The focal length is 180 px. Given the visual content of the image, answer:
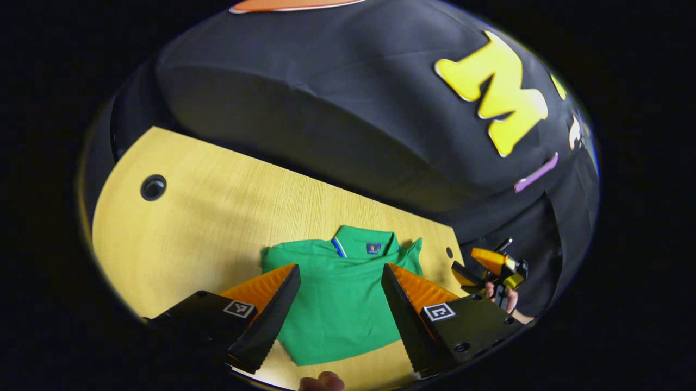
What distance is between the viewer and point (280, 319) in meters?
0.08

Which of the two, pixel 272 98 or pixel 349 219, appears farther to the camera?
pixel 349 219

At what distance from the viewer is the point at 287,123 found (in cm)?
24.4

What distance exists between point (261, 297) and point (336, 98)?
27.0 centimetres

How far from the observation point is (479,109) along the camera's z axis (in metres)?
0.21

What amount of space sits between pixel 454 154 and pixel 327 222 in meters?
0.30

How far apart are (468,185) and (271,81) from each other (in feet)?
1.71

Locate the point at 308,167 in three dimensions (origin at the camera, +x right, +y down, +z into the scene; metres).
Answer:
(-0.078, -0.069, 0.337)

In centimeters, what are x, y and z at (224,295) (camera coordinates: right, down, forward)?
(-7.7, 6.9, 7.2)

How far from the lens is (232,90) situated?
6.72 inches

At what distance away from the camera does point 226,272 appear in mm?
165

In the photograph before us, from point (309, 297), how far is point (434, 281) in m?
0.34

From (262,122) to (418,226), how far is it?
19.14 inches

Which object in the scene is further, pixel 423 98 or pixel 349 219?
pixel 349 219

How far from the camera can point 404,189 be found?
0.41 metres

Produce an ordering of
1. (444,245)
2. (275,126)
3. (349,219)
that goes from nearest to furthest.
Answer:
(275,126) → (349,219) → (444,245)

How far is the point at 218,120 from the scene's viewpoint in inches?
8.36

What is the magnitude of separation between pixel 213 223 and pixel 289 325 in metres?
0.19

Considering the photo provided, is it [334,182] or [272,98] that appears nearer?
[272,98]

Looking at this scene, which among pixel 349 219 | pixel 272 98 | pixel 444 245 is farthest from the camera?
pixel 444 245

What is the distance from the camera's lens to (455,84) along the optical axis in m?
0.18

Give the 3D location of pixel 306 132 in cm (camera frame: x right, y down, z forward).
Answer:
(-6.7, -12.3, 26.3)

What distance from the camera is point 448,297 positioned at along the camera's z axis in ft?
0.26
